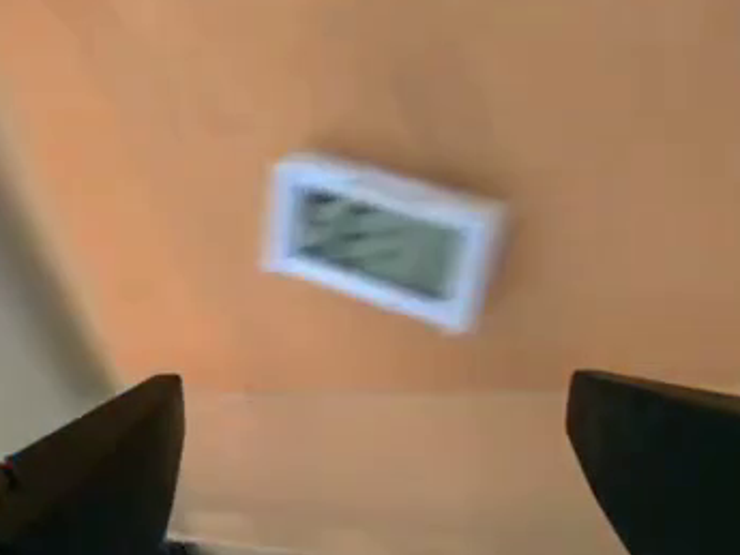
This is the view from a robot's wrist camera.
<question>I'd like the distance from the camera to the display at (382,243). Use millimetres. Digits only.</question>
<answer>195</answer>
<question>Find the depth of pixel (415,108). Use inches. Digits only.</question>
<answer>7.5</answer>
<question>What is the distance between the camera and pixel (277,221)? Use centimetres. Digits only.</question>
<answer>20.4</answer>
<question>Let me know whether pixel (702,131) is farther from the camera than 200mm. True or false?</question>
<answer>False.</answer>
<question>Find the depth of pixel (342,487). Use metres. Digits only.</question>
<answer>0.257</answer>
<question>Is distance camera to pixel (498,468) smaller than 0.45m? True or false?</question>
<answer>True.</answer>
